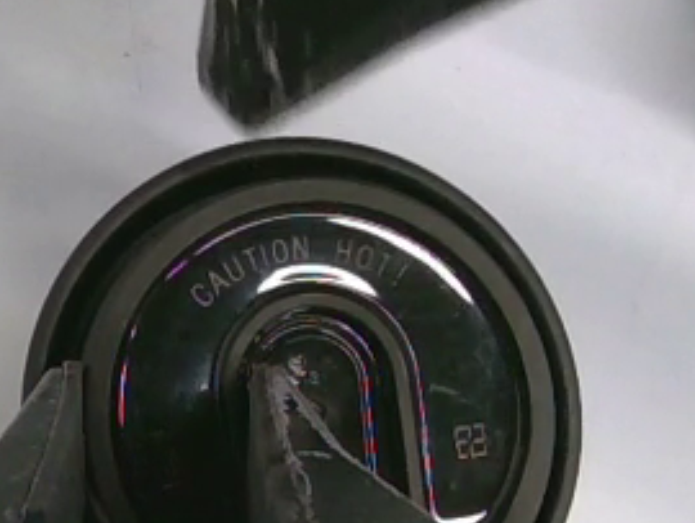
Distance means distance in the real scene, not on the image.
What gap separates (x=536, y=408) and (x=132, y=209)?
0.07 m

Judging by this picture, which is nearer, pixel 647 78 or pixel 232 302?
pixel 232 302

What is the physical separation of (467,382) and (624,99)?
15.5cm

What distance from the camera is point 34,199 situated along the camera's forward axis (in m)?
0.25

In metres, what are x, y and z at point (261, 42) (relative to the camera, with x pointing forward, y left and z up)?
(0.131, 0.011, 0.028)

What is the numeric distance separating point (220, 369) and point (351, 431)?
0.02m

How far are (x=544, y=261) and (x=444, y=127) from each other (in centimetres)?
4.4

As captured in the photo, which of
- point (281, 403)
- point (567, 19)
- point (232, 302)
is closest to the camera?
point (281, 403)

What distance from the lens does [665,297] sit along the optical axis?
0.28 meters

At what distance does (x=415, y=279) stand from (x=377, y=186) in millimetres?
16

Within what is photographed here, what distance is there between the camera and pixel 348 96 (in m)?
0.27

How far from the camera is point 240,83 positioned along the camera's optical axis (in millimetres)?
135

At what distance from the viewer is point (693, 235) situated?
0.935 feet

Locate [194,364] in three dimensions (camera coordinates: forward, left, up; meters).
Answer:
(0.148, 0.023, -0.015)

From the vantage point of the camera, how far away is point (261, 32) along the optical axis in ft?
0.43

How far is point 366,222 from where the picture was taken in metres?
0.16

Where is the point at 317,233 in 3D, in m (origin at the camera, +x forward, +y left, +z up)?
(0.157, 0.005, 0.004)

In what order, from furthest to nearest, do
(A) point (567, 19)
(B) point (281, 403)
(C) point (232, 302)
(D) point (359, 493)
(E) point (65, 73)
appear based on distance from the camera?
(A) point (567, 19), (E) point (65, 73), (C) point (232, 302), (B) point (281, 403), (D) point (359, 493)

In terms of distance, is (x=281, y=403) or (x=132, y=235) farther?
(x=132, y=235)

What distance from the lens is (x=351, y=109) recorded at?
0.27 meters

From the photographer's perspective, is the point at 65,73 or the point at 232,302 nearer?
the point at 232,302

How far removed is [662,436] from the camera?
0.27 metres
